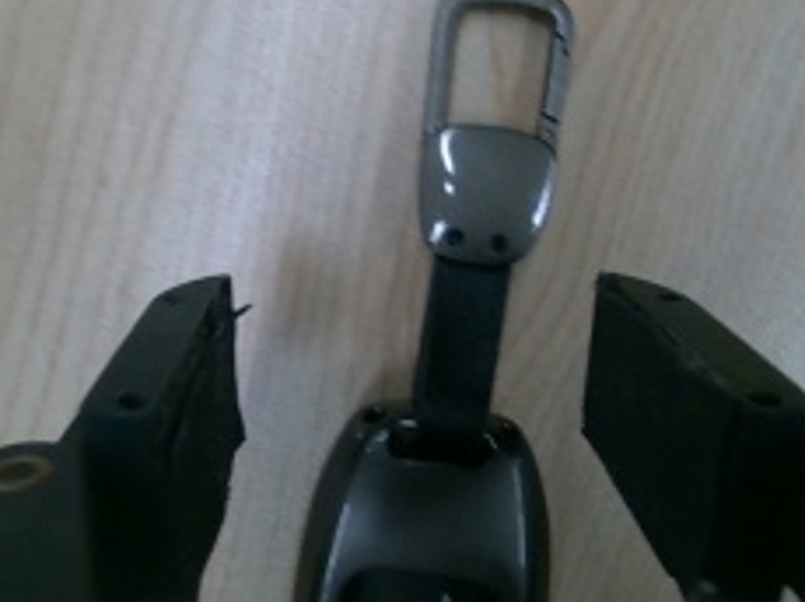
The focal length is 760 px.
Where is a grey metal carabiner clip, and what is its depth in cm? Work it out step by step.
Position in the image: (488, 169)
Endpoints: (424, 116), (556, 130)
Size in the image = sqrt((556 - 424)^2 + (130 - 116)^2) = 133 px
Actual size: about 2.1 cm
Distance = focal length * actual size / size in the image = 760 * 2.1 / 133 = 12.0 cm
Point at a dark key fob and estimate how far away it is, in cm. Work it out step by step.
Position in the image: (421, 586)
Endpoints: (302, 556), (547, 556)
Size in the image = 547 - 302 = 245 px
Actual size: about 3.8 cm
Distance = focal length * actual size / size in the image = 760 * 3.8 / 245 = 11.8 cm
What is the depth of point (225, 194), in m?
0.129
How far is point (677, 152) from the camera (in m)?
0.121
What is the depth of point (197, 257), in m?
0.131
